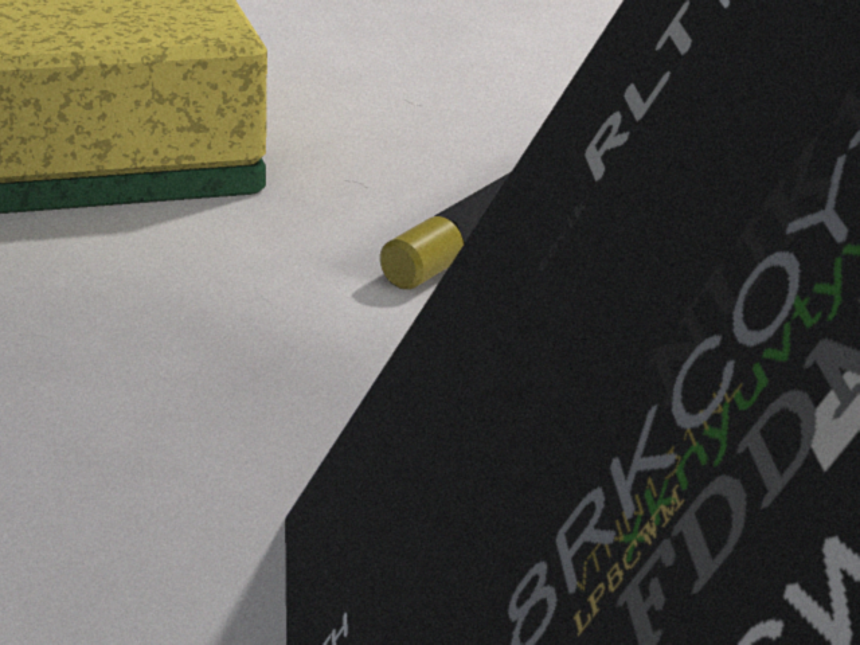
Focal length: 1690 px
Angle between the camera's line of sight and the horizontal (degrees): 28°
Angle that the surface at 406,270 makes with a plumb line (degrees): 0°
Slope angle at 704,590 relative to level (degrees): 62°
